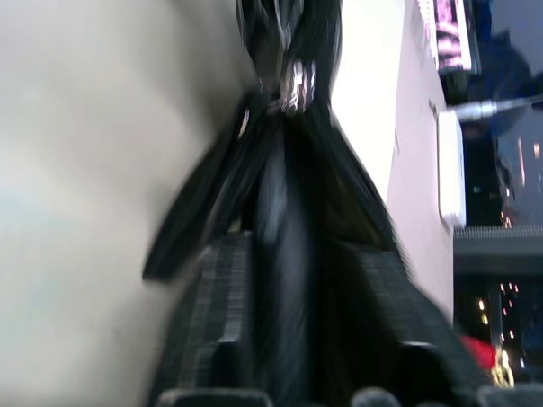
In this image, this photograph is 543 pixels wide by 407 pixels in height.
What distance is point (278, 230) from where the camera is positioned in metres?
0.087

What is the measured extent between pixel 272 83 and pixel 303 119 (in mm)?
15

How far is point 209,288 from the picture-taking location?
0.208 feet

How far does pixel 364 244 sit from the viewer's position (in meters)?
0.082

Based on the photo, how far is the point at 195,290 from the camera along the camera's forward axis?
63mm

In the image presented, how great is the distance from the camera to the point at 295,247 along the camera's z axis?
0.086m

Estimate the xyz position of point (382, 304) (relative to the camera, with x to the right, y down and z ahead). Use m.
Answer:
(0.019, 0.017, 0.062)

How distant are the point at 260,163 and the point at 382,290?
0.046m

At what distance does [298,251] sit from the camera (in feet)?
0.281

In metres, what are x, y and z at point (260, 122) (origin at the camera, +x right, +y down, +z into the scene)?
(-0.003, -0.023, 0.100)

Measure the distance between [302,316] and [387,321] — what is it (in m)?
0.023

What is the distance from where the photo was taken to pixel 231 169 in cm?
9.7

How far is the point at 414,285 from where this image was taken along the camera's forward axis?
0.222 ft

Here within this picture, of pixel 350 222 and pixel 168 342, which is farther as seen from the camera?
pixel 350 222

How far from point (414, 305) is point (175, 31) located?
0.456ft

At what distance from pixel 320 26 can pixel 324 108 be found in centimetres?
2.4

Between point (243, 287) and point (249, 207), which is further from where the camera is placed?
point (249, 207)

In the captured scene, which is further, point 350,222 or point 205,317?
point 350,222

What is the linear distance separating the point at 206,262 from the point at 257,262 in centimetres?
1.4

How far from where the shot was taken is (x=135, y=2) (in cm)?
13.6

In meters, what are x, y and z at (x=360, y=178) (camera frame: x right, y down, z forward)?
(0.023, -0.007, 0.093)
